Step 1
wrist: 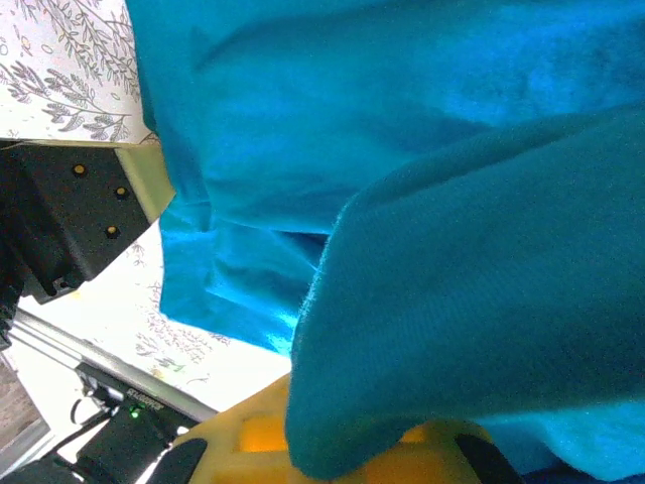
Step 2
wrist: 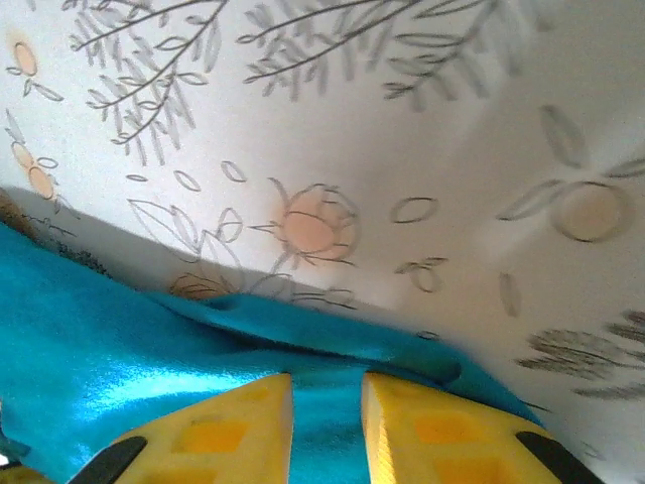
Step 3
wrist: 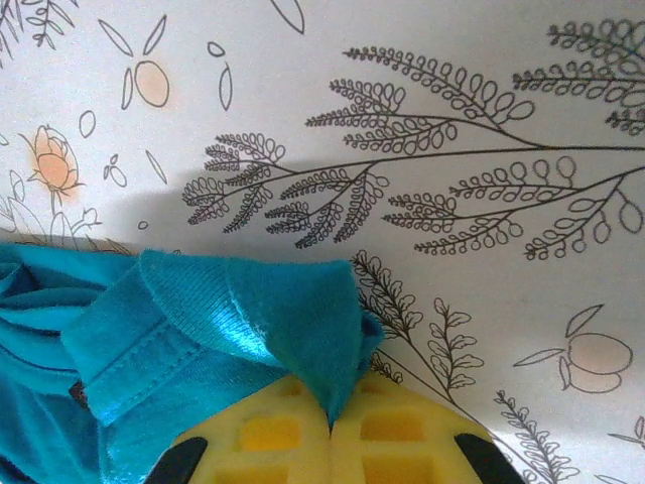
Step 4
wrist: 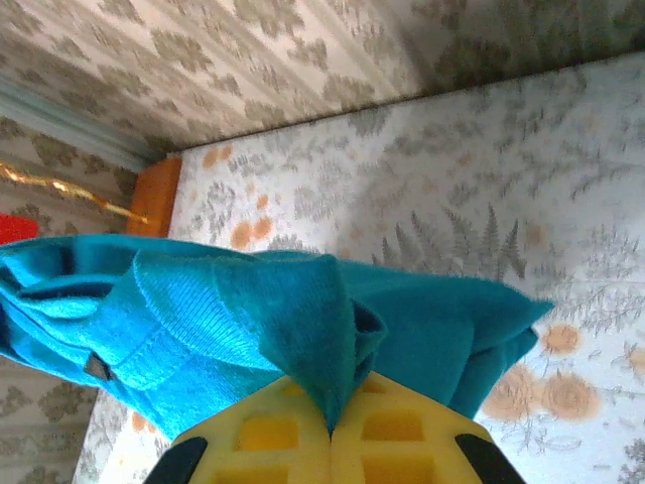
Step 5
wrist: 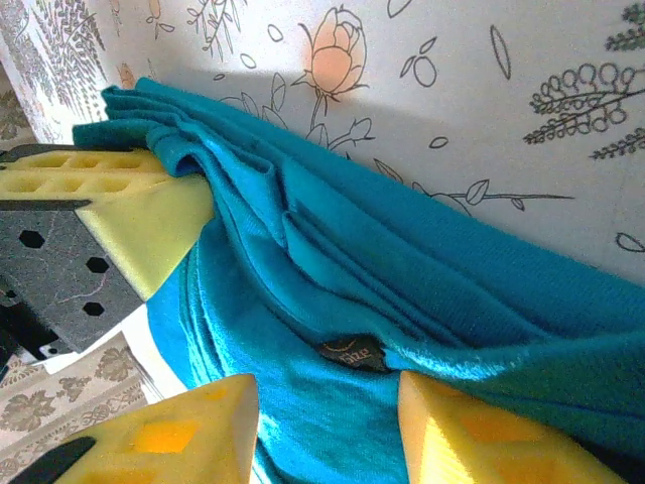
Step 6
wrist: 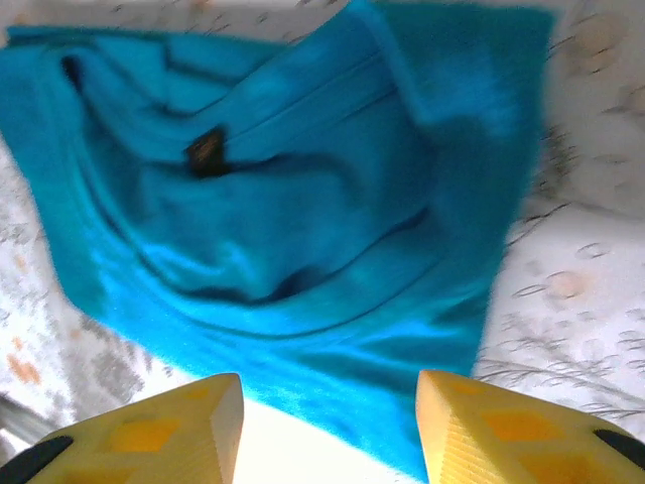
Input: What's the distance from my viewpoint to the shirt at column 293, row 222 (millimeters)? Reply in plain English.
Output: The camera sees the shirt at column 293, row 222 at a depth of 124 millimeters.
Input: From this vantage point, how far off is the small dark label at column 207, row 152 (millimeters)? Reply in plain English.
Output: The depth of the small dark label at column 207, row 152 is 137 millimeters.
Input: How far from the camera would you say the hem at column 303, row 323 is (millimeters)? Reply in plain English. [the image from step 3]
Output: In camera coordinates, the hem at column 303, row 323 has a depth of 72 millimeters.
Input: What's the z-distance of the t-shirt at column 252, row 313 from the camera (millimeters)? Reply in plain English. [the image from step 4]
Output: The camera sees the t-shirt at column 252, row 313 at a depth of 70 millimeters.
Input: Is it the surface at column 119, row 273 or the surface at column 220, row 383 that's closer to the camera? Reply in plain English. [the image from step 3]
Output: Of the surface at column 119, row 273 and the surface at column 220, row 383, the camera is closer to the surface at column 220, row 383.
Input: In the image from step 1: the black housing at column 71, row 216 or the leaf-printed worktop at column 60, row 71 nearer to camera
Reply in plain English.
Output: Of the leaf-printed worktop at column 60, row 71 and the black housing at column 71, row 216, the one nearer the lens is the black housing.
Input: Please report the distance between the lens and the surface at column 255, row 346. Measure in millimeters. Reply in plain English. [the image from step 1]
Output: The surface at column 255, row 346 sits 260 millimeters from the camera.
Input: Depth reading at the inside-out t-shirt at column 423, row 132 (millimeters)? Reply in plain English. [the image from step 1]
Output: The estimated depth of the inside-out t-shirt at column 423, row 132 from the camera is 135 millimeters.
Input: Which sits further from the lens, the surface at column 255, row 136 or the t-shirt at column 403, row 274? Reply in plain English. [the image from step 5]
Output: As for the t-shirt at column 403, row 274 and the surface at column 255, row 136, the farther away is the surface at column 255, row 136.
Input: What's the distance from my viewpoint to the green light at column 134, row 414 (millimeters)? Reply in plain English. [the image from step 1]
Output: The z-distance from the camera to the green light at column 134, row 414 is 384 millimeters.
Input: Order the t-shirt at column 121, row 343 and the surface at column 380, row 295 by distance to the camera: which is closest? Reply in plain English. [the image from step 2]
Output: For the t-shirt at column 121, row 343 versus the surface at column 380, row 295, closer to the camera is the surface at column 380, row 295.
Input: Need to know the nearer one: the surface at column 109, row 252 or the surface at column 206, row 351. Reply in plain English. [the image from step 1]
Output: Comparing the surface at column 109, row 252 with the surface at column 206, row 351, the nearer to the camera is the surface at column 109, row 252.
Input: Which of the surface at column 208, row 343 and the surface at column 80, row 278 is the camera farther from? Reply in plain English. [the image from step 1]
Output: When the surface at column 208, row 343 and the surface at column 80, row 278 are compared by camera distance, the farther is the surface at column 208, row 343.
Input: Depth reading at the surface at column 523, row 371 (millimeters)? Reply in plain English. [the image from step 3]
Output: The picture puts the surface at column 523, row 371 at a depth of 75 millimeters.
